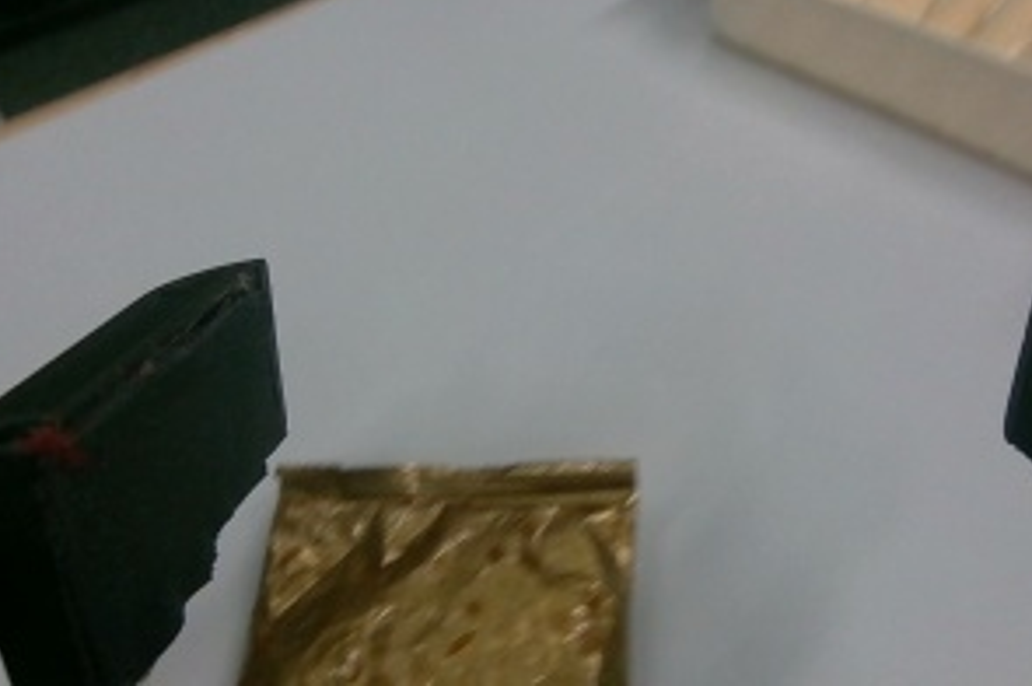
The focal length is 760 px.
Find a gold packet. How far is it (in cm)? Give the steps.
Pixel: (446, 572)
Edge pixels: (264, 573), (631, 573)
Apparent size = 631 − 264 = 367 px
Real size ≈ 9.0 cm
Distance = focal length × real size / apparent size = 760 × 9.0 / 367 = 18.6 cm
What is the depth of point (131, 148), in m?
0.324
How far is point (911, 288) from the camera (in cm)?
28.4
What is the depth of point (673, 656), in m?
0.193
